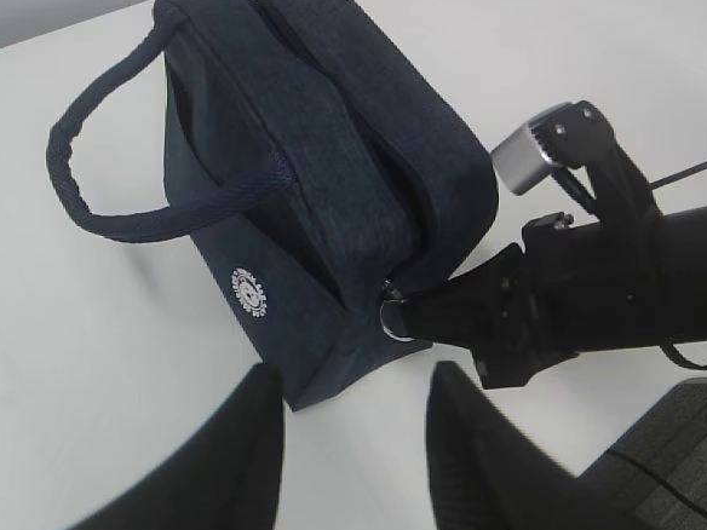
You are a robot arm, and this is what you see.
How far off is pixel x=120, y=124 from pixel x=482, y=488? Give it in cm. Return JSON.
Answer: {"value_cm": 48.7}
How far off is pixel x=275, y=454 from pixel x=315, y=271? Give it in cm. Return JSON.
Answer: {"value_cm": 16.1}
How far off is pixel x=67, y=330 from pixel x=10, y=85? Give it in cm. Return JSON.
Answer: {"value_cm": 23.6}
